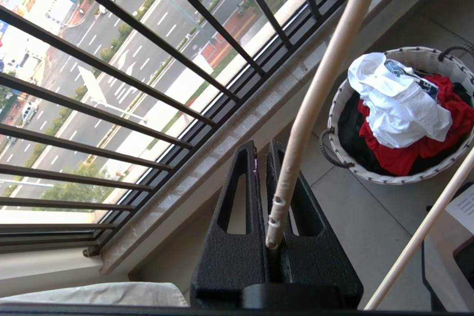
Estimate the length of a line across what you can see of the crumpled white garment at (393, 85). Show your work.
Physical span ≈ 25.5 cm
Opposite edges: (378, 52), (419, 139)
Span in the image = sqrt((419 - 378)^2 + (139 - 52)^2) = 96 px
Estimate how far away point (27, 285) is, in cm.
107.6
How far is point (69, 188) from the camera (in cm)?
97.5
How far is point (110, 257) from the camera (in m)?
1.312
